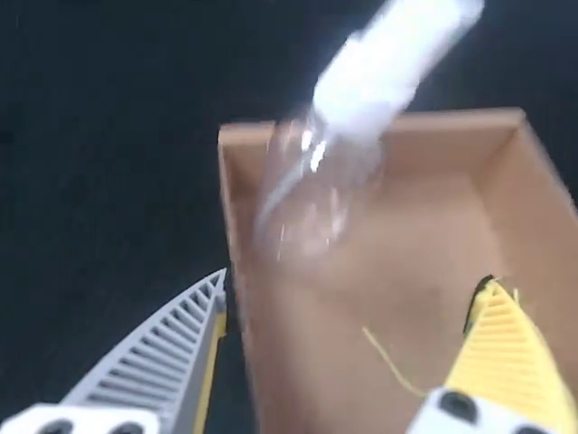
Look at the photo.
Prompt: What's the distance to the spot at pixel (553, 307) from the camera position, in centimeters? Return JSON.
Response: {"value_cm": 20.3}

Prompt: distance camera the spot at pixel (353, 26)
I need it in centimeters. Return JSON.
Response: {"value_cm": 29.8}

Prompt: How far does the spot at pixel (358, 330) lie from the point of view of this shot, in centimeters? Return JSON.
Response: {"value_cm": 20.4}

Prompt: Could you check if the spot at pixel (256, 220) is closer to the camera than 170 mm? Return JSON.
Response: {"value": false}

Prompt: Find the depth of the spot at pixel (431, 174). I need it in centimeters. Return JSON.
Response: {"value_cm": 24.4}

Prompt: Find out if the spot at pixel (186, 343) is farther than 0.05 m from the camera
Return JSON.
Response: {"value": true}

